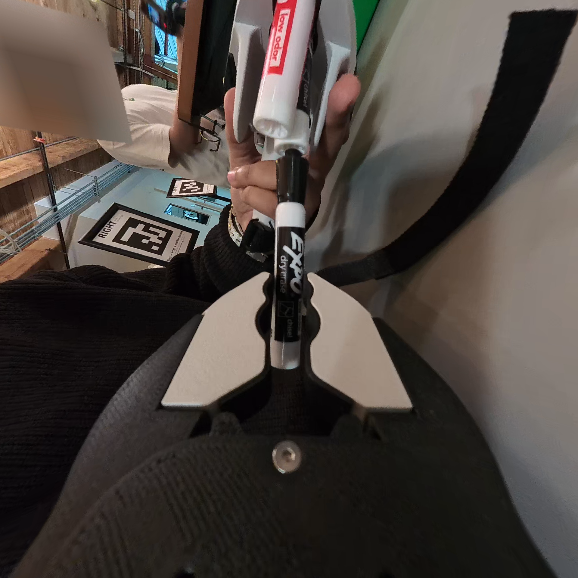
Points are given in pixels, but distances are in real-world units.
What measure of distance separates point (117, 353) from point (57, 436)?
78mm

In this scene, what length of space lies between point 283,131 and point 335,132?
0.044 m

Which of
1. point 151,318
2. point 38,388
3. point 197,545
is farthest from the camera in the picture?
point 151,318

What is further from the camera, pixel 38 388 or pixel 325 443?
pixel 38 388

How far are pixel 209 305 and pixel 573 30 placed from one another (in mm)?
357

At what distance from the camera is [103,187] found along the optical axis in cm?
406.7

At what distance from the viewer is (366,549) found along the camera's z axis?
0.129 ft

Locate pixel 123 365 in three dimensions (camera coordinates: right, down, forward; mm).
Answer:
(-162, 75, 237)

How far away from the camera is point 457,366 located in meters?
0.102

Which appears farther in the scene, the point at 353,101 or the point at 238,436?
the point at 353,101

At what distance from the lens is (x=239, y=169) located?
0.180m

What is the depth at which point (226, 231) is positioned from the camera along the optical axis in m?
0.284

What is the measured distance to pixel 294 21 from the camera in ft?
0.328

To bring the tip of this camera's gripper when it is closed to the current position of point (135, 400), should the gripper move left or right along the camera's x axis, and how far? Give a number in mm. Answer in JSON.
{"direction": "left", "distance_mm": 40}

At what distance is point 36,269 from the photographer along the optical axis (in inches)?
131.47

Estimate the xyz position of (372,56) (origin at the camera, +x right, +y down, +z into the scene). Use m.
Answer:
(0.087, -0.242, 0.252)

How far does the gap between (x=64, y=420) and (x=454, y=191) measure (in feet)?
1.004

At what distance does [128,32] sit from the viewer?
4256 mm

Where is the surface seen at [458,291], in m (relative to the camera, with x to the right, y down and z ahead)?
(0.076, 0.001, 0.109)

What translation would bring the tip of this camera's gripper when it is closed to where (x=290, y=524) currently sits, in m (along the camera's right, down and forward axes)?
(0.000, 0.047, -0.104)

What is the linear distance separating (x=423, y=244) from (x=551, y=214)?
0.047 m

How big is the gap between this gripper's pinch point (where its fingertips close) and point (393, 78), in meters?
0.199

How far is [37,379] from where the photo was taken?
0.679 ft

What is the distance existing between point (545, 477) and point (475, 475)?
0.043m

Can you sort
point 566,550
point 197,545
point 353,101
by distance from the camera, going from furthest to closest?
1. point 353,101
2. point 566,550
3. point 197,545

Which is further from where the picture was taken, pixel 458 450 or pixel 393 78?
pixel 393 78

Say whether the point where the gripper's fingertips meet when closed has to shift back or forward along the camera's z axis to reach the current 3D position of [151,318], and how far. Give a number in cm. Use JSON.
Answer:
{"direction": "forward", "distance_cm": 14.9}
